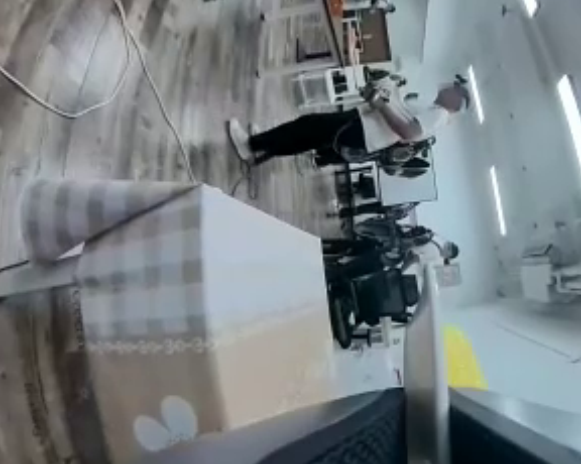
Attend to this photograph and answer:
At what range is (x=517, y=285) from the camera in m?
4.04

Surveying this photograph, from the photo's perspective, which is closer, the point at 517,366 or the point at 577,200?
the point at 517,366

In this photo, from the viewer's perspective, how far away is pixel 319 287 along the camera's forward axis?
90.7 centimetres

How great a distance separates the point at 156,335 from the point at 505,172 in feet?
18.34

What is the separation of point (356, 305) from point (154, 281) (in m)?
2.01

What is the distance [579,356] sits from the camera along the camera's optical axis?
4.400ft

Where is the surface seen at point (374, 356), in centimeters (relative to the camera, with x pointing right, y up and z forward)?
(47.2, -76.6, 173.7)

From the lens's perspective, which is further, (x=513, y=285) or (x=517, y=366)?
(x=513, y=285)

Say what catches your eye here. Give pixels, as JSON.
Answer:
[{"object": "plate", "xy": [422, 410]}]

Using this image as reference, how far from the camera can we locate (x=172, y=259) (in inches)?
17.56

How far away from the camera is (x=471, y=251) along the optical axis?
4517mm

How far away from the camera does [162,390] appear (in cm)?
42.4

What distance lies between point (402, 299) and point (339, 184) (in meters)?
3.17

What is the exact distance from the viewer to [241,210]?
53.8 cm

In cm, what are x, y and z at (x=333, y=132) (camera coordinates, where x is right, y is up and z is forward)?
(27.3, 69.2, 207.3)

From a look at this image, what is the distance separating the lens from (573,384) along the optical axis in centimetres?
107.8

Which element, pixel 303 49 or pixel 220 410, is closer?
pixel 220 410

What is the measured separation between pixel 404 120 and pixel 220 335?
1888 millimetres
